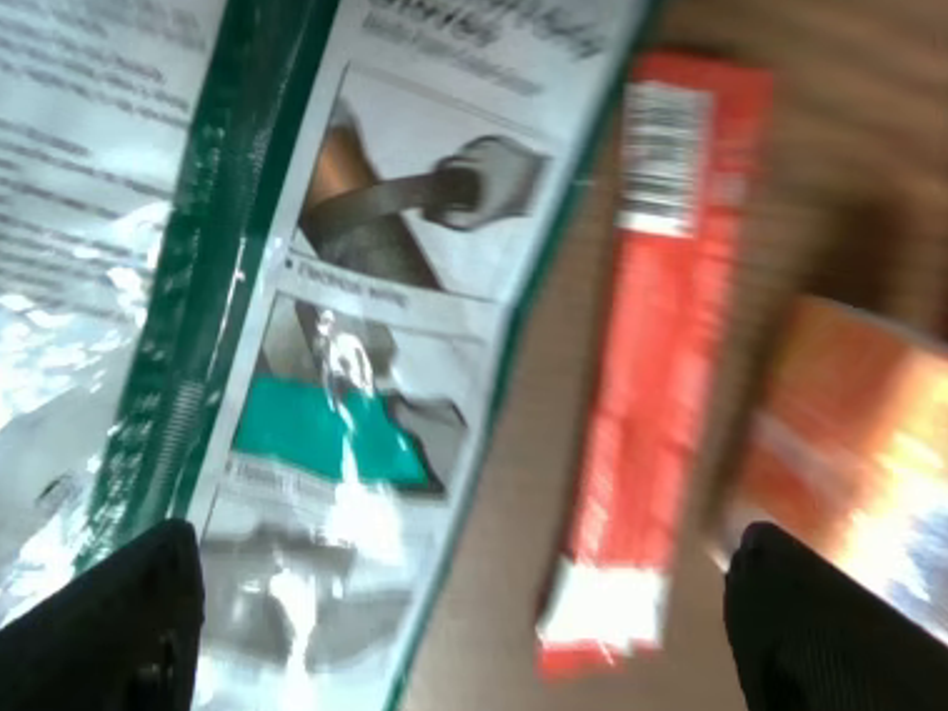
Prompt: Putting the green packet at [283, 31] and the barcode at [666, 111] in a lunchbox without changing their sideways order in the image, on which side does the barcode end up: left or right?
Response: Right.

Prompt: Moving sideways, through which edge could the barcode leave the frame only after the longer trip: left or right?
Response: Left.

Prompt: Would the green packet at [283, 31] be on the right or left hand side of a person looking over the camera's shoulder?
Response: Left.

